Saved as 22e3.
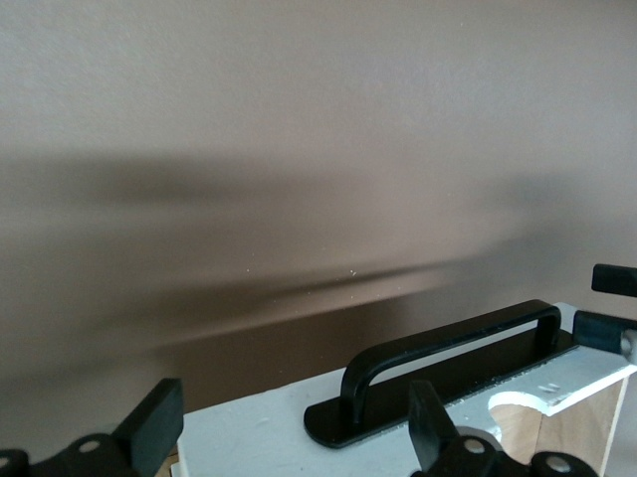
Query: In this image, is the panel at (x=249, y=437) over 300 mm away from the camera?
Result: nope
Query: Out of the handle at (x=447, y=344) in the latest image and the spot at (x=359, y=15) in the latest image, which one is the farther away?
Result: the spot at (x=359, y=15) in the latest image
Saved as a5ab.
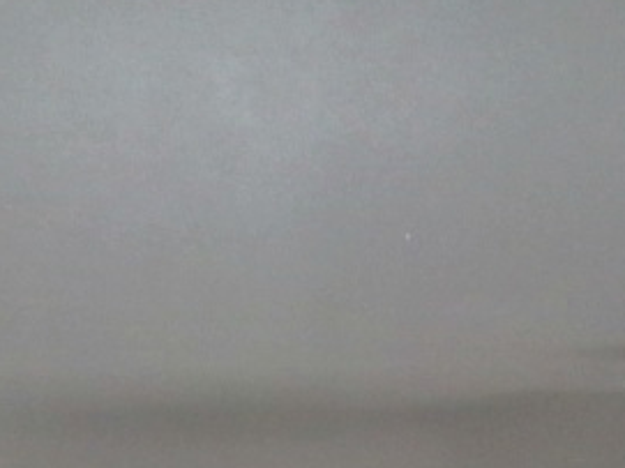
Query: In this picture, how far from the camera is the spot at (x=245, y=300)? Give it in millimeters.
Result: 580 mm
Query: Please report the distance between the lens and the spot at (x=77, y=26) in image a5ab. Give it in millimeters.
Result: 567 mm
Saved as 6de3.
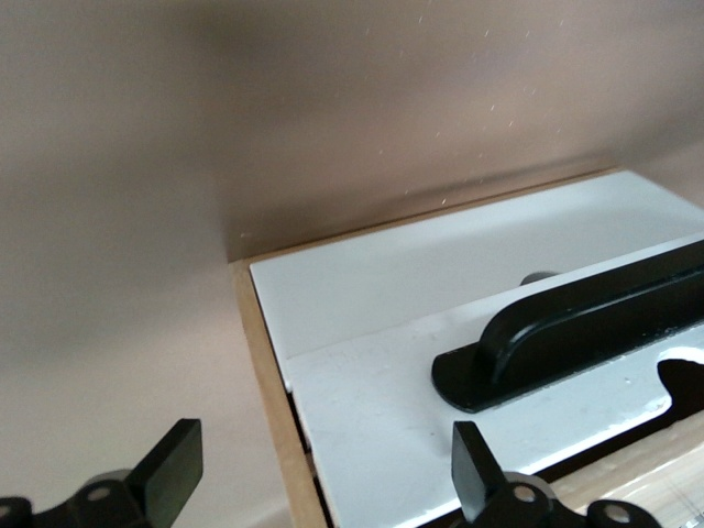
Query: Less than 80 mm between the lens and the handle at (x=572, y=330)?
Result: nope
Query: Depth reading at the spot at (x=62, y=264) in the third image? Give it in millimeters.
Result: 245 mm
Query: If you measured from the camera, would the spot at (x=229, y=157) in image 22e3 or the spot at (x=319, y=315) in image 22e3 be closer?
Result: the spot at (x=229, y=157) in image 22e3
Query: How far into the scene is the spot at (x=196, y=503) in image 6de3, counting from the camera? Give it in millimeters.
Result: 452 mm
